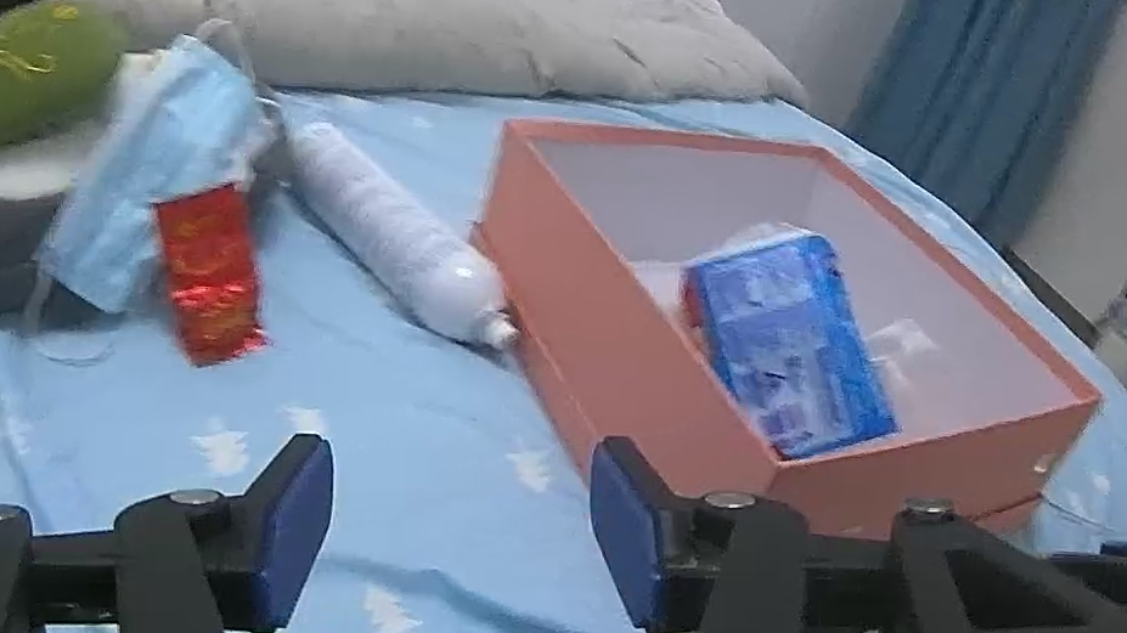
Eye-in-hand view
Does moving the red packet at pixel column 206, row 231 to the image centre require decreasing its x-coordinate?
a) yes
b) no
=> b) no
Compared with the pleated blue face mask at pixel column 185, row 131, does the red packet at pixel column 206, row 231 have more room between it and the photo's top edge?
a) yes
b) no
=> a) yes
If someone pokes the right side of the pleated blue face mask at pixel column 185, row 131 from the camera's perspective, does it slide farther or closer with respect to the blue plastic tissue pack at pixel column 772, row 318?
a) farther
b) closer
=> a) farther
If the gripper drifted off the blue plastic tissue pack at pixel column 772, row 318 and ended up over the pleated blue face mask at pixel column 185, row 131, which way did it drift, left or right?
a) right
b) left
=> b) left
